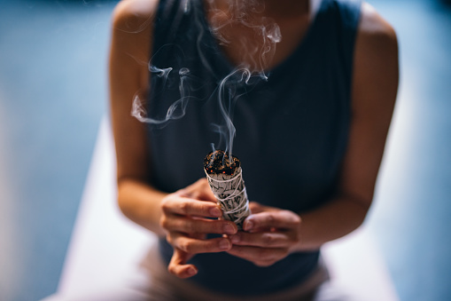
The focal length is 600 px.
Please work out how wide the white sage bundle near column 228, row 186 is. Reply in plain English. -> Roughly 32mm.
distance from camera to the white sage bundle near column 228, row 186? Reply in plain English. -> I'd say 595mm.
